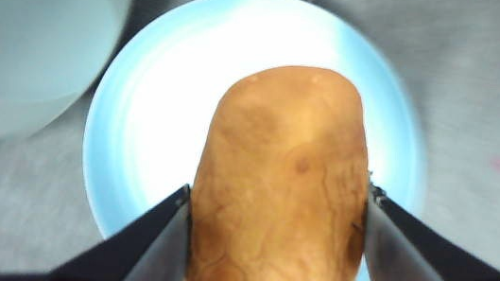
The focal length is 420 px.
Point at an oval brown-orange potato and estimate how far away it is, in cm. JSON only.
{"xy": [280, 194], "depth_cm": 10.7}
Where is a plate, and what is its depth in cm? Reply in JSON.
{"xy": [160, 91], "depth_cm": 27.2}
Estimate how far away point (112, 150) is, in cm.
27.2
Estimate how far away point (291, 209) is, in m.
0.106
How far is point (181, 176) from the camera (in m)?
0.278
